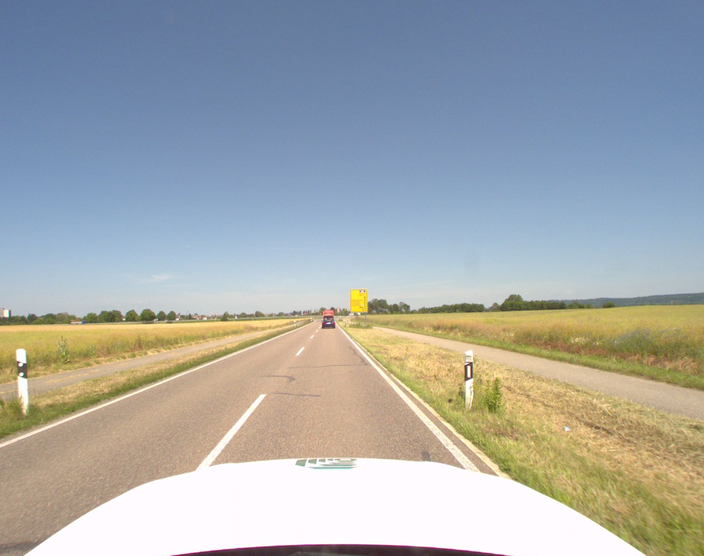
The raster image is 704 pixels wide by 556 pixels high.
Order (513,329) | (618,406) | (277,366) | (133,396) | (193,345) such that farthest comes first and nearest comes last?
(193,345)
(513,329)
(277,366)
(133,396)
(618,406)

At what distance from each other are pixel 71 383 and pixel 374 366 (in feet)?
30.4

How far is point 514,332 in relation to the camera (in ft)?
72.4

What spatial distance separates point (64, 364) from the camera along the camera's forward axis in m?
14.5

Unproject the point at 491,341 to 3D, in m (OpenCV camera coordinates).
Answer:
(7.48, 3.47, 20.89)

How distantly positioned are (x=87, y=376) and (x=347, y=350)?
10.2 metres

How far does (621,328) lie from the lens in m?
15.7

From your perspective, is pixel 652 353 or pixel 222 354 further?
pixel 222 354

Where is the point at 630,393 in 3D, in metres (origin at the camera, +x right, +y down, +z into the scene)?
(5.76, 2.41, 8.16)

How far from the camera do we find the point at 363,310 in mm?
49455

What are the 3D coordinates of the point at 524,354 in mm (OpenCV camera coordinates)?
(7249, 3242, 16400)

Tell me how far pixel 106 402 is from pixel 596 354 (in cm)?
1559

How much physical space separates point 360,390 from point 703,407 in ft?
19.7

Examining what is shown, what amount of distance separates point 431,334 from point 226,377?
82.4 feet

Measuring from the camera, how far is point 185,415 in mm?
5706

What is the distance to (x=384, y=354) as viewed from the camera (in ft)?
47.2

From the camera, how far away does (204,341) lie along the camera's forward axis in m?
29.9

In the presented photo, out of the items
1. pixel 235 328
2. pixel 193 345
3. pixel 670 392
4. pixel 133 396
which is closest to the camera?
pixel 133 396

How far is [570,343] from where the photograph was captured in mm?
16327

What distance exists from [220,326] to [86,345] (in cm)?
2833

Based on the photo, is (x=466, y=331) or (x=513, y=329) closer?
(x=513, y=329)

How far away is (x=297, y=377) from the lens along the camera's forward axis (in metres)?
9.38

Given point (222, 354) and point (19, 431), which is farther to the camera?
point (222, 354)
